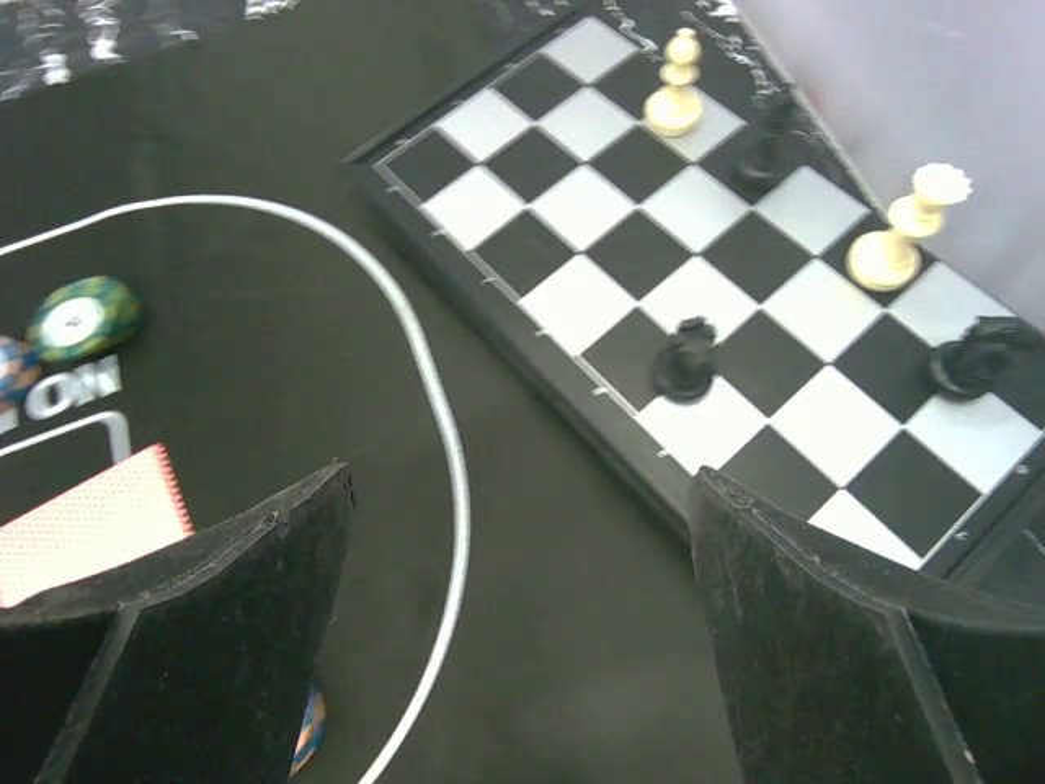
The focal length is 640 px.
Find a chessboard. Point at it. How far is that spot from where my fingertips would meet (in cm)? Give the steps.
Where the fingertips would meet: at (516, 484), depth ≈ 14.9 cm
Chessboard: at (719, 245), depth ≈ 27.8 cm
Ahead = object depth − fingertip depth = 27.8 − 14.9 = 12.9 cm
Right of the fingertips ≈ 8.7 cm
Down from the fingertips ≈ -8.6 cm
Distance = √(ahead² + right² + down²) = √(12.9² + 8.7² + (-8.6)²) = 17.8 cm
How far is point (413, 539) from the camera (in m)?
0.278
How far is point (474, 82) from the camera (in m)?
0.327
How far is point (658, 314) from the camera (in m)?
0.268
